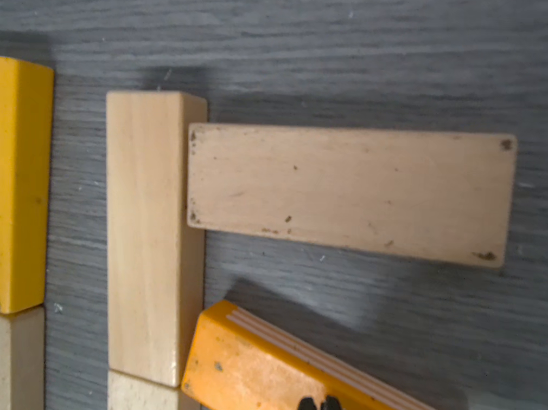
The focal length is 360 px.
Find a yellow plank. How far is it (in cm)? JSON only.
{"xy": [7, 88], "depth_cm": 13.0}
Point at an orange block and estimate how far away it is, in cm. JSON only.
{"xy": [253, 370], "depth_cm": 11.2}
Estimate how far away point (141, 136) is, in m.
0.12
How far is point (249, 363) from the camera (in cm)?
11.2
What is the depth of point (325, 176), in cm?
9.8
